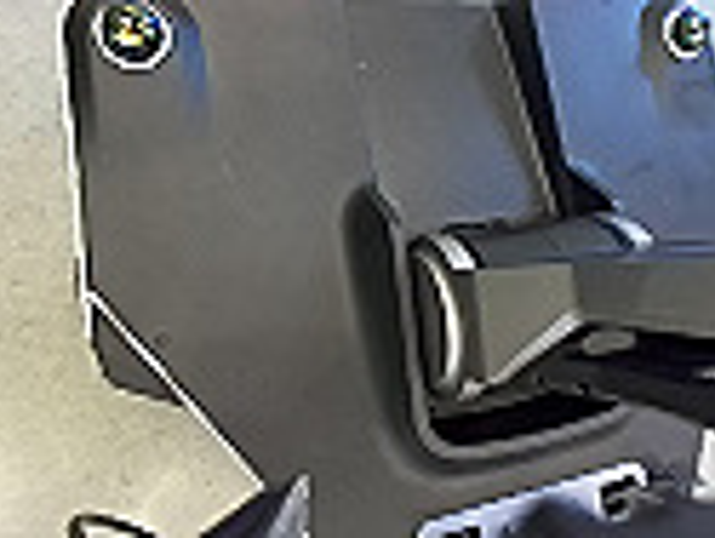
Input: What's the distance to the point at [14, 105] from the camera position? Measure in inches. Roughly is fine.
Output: 25
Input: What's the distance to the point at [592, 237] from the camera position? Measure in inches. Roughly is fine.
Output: 15
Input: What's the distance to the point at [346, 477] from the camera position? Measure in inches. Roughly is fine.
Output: 15
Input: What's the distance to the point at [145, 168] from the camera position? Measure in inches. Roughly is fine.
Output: 15
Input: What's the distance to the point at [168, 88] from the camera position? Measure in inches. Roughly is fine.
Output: 16
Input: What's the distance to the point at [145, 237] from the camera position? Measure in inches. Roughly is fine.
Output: 15
